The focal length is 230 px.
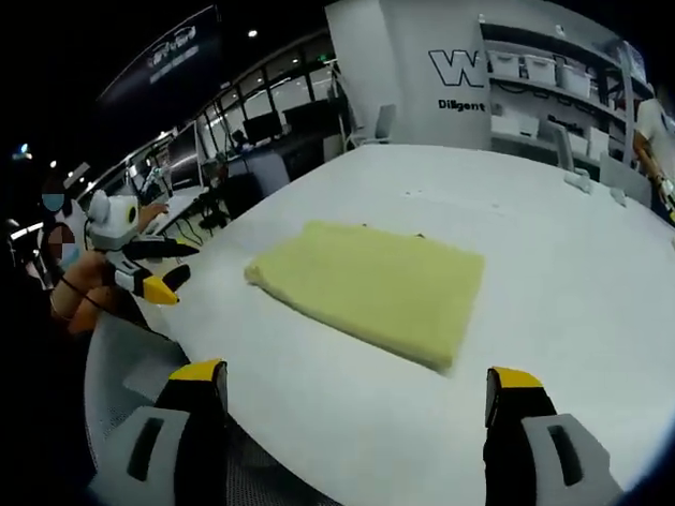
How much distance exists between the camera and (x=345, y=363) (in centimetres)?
23.8

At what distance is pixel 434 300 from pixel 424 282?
3.6 centimetres

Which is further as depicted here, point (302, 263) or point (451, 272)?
point (302, 263)

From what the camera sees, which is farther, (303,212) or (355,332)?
(303,212)

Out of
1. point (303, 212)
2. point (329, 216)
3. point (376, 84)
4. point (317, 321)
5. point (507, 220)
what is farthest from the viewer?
point (376, 84)

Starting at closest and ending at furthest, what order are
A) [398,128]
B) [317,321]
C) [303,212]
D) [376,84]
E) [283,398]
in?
[283,398] → [317,321] → [303,212] → [376,84] → [398,128]

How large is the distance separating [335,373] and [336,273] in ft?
0.547

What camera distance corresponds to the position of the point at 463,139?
6.708 feet

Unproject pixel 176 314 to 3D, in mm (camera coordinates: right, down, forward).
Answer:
(-345, 124, 379)

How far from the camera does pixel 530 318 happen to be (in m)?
0.206

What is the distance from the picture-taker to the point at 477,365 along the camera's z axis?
0.628 feet

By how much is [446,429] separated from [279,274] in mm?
340

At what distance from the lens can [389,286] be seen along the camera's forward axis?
31.6cm

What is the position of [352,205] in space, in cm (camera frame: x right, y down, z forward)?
(3.7, -11.9, 55.4)

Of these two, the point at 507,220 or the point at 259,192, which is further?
the point at 259,192

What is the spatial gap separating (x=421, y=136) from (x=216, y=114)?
205.38 inches

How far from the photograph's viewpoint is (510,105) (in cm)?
146.7

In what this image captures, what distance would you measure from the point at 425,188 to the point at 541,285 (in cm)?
39.8

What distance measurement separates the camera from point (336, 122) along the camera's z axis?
241.6 centimetres

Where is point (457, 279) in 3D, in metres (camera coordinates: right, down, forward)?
(0.171, 0.036, 0.289)

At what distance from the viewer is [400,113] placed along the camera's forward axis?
2122 mm

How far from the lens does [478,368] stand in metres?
0.188

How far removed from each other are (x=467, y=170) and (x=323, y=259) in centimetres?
57.4
